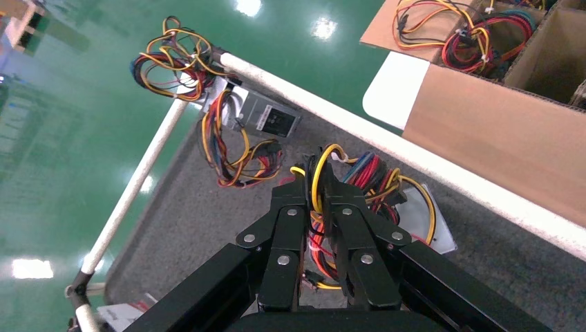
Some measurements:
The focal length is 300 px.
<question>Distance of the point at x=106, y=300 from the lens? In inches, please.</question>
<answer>29.9in</answer>
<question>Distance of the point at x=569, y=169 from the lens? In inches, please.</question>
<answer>13.1in</answer>
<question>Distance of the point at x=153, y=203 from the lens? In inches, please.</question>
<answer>29.9in</answer>
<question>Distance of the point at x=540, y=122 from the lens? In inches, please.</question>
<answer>13.3in</answer>
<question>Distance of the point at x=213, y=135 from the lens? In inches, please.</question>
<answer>17.9in</answer>
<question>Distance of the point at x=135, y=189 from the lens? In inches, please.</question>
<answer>27.9in</answer>
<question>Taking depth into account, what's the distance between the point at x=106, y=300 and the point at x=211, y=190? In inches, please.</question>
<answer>16.4in</answer>
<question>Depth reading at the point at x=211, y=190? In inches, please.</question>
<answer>26.9in</answer>
